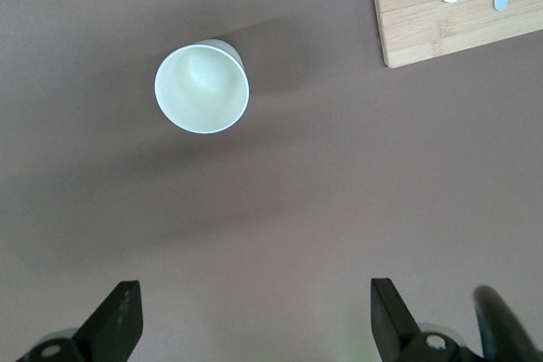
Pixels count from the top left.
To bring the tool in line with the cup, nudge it left.
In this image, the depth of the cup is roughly 393 mm.
